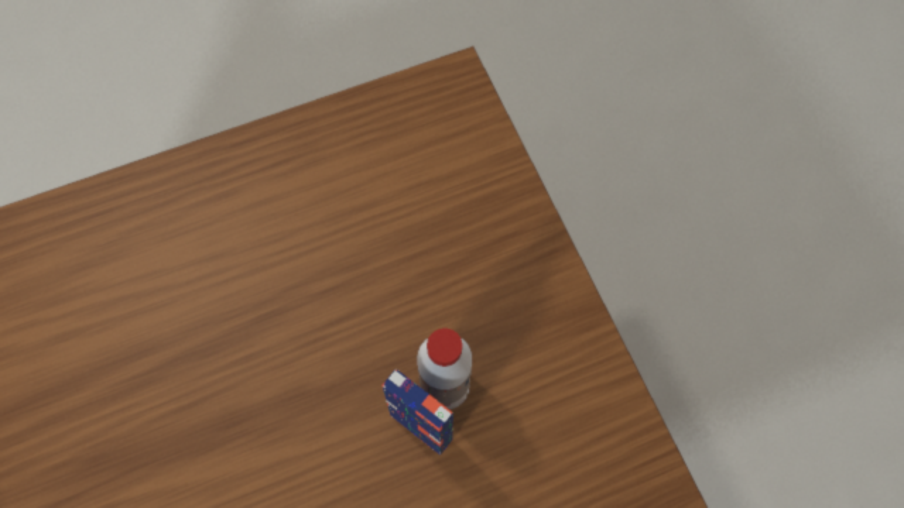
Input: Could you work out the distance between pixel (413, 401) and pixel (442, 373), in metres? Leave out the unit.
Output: 0.037
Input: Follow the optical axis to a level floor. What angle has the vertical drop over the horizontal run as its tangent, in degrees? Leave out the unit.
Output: 67
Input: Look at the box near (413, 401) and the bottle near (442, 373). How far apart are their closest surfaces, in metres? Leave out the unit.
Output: 0.013
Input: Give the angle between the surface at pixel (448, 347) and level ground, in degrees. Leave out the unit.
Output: 0
